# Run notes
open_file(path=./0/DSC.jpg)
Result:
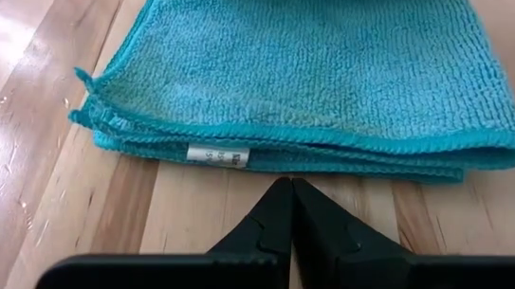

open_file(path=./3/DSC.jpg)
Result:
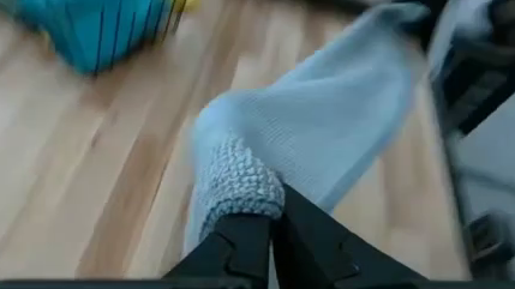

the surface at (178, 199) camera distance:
0.41 m
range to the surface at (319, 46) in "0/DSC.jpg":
0.12 m
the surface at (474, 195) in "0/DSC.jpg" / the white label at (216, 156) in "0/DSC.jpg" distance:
0.09 m
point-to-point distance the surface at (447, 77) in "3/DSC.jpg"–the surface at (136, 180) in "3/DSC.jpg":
0.68 m
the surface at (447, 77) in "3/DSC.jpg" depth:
0.81 m
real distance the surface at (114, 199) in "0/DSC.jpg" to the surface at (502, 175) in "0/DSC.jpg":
0.14 m
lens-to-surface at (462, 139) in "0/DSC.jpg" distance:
0.09 m
